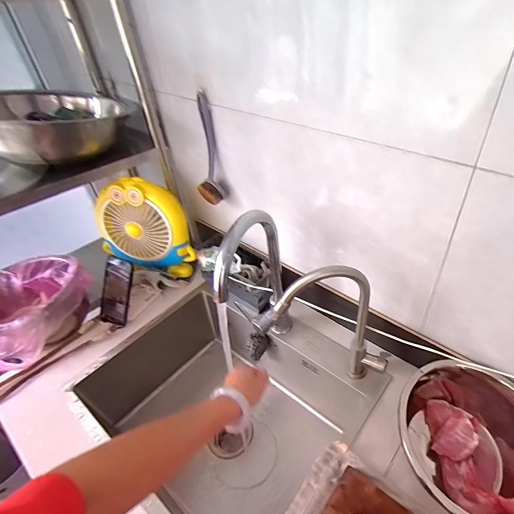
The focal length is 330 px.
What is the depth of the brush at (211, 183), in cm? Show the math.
Opposite edges: (197, 91), (221, 201)
Real size parallel to the image plane ≈ 25.3 cm
Apparent size = √((221 - 197)² + (201 - 91)²) = 113 px
Depth = focal length · real size / apparent size = 330 · 25.3 / 113 = 73.9 cm
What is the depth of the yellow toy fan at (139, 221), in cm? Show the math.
Opposite edges: (97, 226), (188, 226)
Real size parallel to the image plane ≈ 24.4 cm
Apparent size = 188 - 97 = 91 px
Depth = focal length · real size / apparent size = 330 · 24.4 / 91 = 88.5 cm
